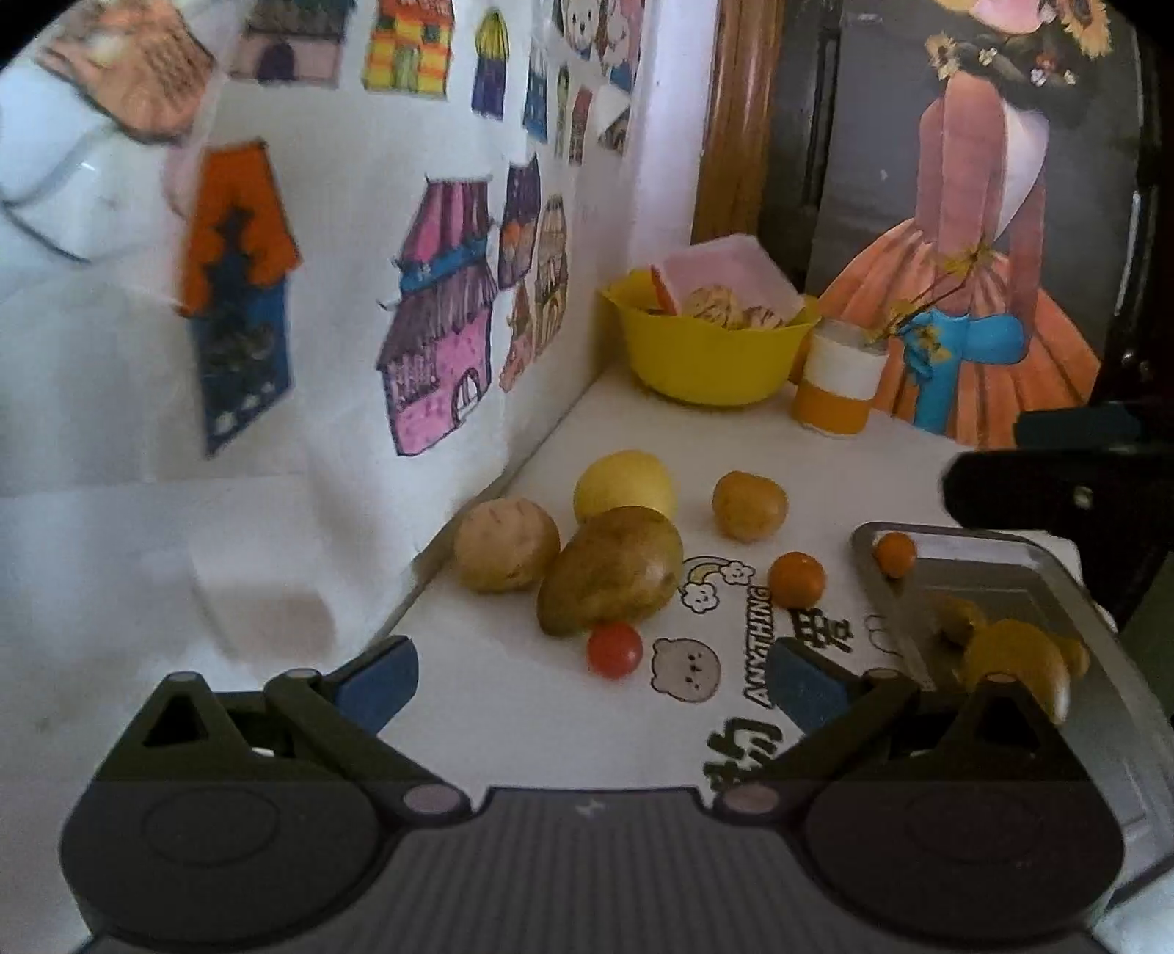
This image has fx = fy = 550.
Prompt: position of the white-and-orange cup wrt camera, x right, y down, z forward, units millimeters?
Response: (235, -127, 462)

